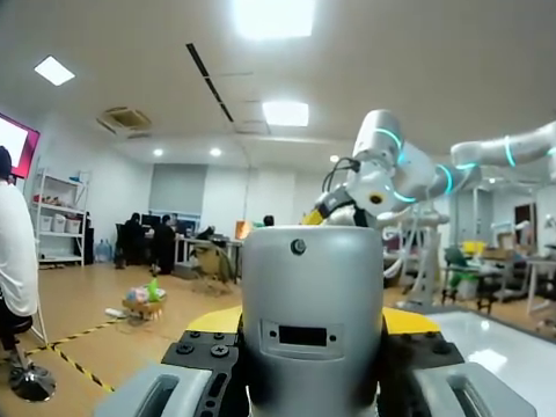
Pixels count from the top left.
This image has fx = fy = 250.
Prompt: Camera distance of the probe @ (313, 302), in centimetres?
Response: 6.9 centimetres

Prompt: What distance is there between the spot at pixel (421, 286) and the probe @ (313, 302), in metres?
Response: 2.371 metres

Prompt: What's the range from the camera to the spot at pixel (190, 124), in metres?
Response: 3.730 metres

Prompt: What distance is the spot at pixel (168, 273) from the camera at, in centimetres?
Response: 446.2 centimetres

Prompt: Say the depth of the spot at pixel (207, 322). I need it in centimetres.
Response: 8.7 centimetres

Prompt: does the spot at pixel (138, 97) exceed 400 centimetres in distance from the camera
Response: no

